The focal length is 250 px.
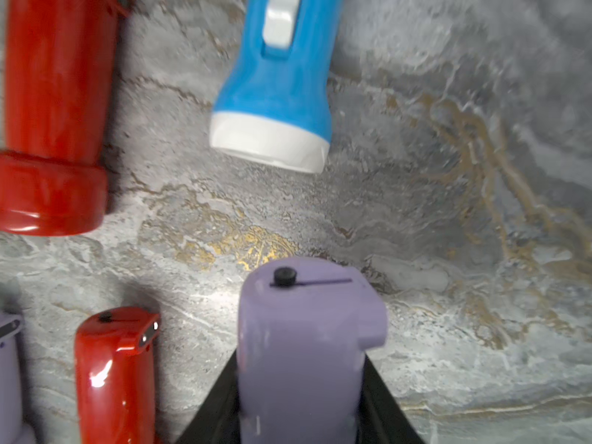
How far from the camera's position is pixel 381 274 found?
5.18 inches

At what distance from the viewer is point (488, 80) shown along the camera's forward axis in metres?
0.110

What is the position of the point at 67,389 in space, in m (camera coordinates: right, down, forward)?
(-0.163, 0.112, 0.183)

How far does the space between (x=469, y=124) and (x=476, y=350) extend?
107 mm

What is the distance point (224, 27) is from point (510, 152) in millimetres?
150

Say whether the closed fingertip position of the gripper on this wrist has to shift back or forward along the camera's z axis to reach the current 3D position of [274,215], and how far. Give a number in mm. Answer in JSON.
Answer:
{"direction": "forward", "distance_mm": 40}

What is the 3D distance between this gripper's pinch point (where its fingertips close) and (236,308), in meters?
0.065

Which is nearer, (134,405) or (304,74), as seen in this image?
(304,74)

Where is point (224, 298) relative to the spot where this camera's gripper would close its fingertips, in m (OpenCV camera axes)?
(-0.045, -0.007, 0.053)

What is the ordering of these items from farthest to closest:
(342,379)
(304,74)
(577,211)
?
(577,211), (304,74), (342,379)

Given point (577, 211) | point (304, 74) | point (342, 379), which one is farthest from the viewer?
point (577, 211)

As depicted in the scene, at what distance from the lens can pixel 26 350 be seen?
183 mm

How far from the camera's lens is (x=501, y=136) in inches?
4.41

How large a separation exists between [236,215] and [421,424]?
0.497ft

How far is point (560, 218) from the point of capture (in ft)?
0.372

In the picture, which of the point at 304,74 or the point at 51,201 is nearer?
the point at 304,74

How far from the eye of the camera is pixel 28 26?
0.109 meters

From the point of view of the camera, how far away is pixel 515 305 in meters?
0.123

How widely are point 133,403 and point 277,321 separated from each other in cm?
14.7

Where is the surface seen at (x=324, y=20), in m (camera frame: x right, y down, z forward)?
(0.011, -0.069, 0.090)

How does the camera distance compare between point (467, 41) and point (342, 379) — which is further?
point (467, 41)

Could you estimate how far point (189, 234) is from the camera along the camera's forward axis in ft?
0.481

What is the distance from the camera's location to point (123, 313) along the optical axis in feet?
0.501

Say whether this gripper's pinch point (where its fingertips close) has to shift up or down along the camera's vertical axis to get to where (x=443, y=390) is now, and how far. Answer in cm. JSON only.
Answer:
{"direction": "down", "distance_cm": 3.7}

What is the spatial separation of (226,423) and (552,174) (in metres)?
0.159

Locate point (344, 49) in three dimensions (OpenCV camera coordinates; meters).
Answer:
(0.023, -0.078, 0.118)

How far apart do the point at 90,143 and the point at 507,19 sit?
0.204 meters
